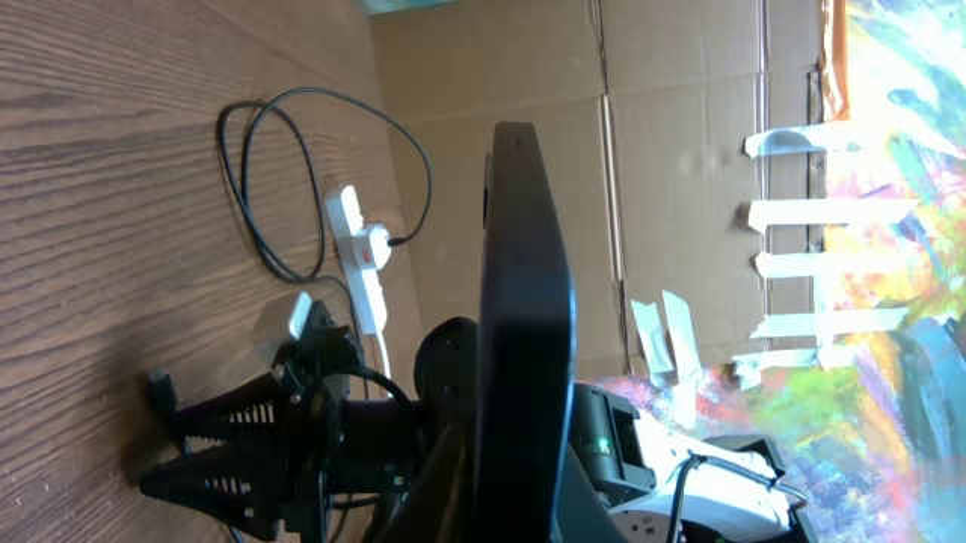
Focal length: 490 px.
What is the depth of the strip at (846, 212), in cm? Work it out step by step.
Physical size ≈ 33.1 cm
Opposite edges: (749, 217), (910, 210)
Size in pixels = sqrt((910 - 749)^2 + (217 - 210)^2) = 161 px
Distance = focal length * physical size / size in pixels = 490 * 33.1 / 161 = 100.7 cm
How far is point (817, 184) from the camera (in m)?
0.993
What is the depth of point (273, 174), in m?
0.488
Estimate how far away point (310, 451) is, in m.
0.270
